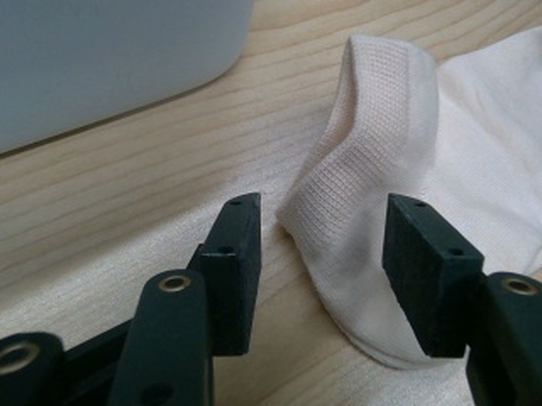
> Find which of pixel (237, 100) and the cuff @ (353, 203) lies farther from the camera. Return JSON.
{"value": "pixel (237, 100)"}
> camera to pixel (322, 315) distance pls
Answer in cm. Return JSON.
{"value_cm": 10.8}
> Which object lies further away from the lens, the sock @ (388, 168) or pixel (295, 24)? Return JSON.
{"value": "pixel (295, 24)"}
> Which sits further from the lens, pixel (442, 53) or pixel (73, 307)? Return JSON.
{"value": "pixel (442, 53)"}
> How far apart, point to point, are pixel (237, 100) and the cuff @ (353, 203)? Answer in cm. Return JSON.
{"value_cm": 6.9}
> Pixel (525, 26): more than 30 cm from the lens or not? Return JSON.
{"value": false}
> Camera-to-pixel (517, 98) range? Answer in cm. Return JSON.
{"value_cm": 16.0}
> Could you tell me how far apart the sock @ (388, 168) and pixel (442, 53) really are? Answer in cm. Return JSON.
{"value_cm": 11.4}
